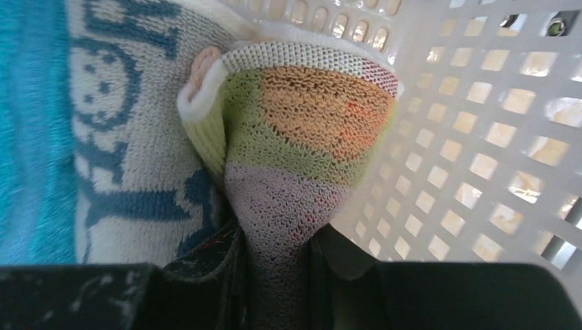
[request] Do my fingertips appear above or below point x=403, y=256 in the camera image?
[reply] above
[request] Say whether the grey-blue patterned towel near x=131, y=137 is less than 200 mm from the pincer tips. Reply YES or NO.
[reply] YES
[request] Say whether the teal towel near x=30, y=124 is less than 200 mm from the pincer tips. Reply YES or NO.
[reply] YES
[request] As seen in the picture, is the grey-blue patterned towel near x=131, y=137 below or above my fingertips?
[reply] above
